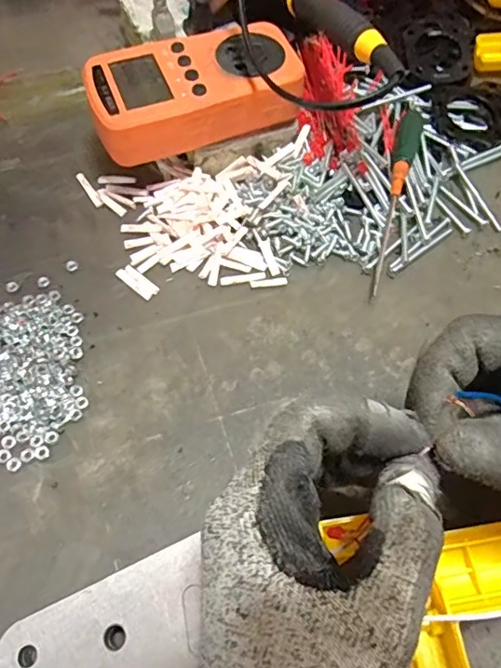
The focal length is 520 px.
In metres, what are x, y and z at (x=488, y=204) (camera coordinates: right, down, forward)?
(0.161, -0.088, 0.355)

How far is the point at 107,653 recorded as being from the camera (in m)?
0.21

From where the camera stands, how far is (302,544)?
15.6cm

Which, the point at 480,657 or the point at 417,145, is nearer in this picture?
the point at 480,657

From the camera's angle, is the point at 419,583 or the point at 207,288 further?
the point at 207,288

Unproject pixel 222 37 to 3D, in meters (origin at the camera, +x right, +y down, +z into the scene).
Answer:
(-0.018, -0.185, 0.326)

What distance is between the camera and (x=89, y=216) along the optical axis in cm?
34.2

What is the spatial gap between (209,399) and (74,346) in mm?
83

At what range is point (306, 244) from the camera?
1.087ft

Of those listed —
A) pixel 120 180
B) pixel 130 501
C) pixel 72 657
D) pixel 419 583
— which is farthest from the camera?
pixel 120 180

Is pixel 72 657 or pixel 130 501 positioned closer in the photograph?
pixel 72 657

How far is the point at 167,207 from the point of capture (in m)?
0.33

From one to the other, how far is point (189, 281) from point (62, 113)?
177mm

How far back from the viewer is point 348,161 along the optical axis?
0.36m

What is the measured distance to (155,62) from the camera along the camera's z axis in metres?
0.32

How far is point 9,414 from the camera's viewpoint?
273mm

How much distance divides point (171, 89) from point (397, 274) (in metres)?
0.17

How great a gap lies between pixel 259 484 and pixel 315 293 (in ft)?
0.59

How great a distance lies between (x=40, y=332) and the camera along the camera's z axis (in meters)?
0.30

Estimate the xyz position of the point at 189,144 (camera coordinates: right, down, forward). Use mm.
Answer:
(-37, -116, 320)

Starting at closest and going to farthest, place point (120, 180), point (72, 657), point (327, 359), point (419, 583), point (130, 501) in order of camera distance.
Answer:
point (419, 583) < point (72, 657) < point (130, 501) < point (327, 359) < point (120, 180)

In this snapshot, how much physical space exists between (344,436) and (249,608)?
0.200 ft

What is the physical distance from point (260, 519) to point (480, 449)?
82mm
